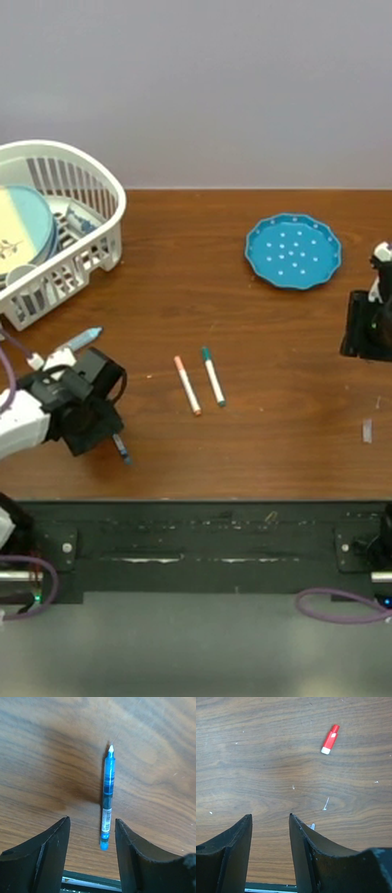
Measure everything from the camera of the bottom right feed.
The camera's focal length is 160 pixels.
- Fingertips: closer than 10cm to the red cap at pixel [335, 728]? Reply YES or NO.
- NO
